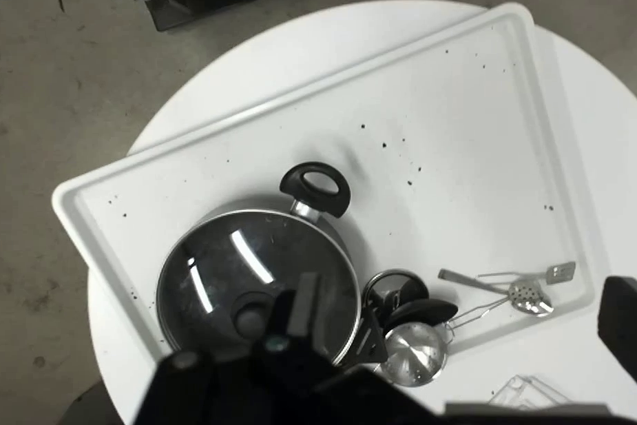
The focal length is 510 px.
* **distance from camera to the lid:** 64.9cm
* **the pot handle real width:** 5.5cm
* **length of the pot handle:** 7.8cm
